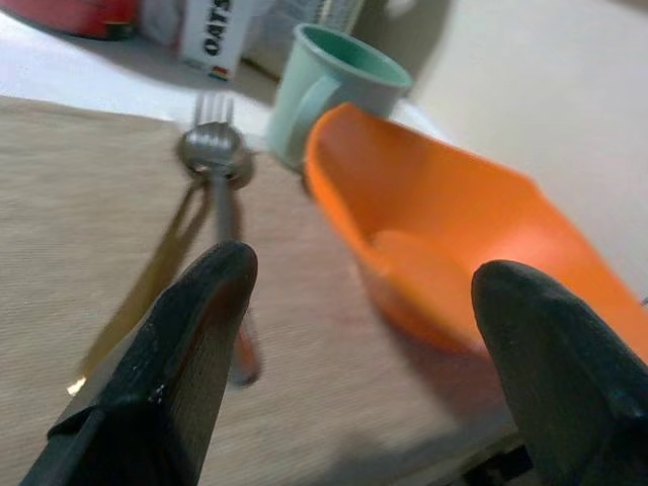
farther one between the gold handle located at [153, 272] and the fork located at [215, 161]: The fork.
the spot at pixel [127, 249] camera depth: 17.8 centimetres.
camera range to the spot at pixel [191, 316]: 6.8 centimetres.
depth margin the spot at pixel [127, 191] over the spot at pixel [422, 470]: 3.8 centimetres.
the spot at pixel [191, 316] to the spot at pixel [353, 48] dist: 28.6 centimetres.
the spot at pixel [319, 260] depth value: 22.7 centimetres.
